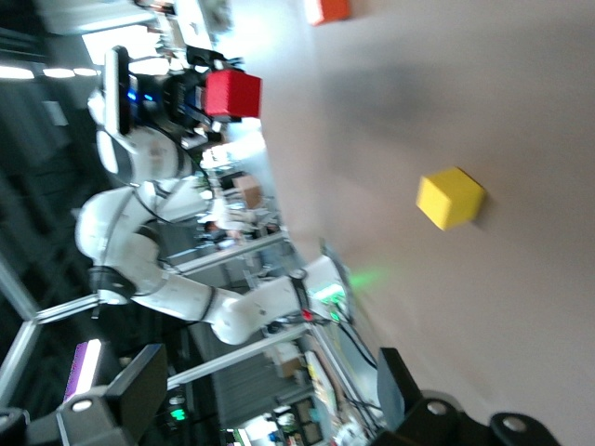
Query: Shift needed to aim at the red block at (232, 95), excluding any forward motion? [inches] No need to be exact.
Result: 3 inches to the left, 7 inches up
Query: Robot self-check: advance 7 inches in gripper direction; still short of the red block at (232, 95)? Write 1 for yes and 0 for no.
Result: 1
